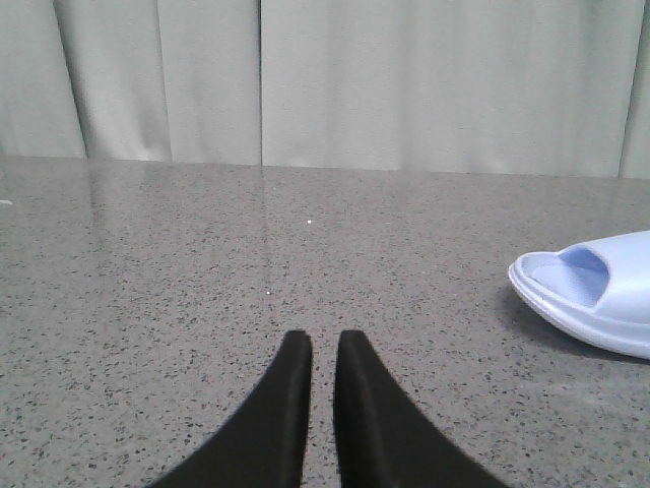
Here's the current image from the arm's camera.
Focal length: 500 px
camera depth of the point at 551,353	27.9 cm
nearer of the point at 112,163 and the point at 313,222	the point at 313,222
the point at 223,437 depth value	7.1 cm
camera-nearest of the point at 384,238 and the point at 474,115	the point at 384,238
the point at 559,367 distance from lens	26.7 cm
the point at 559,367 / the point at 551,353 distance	1.2 cm
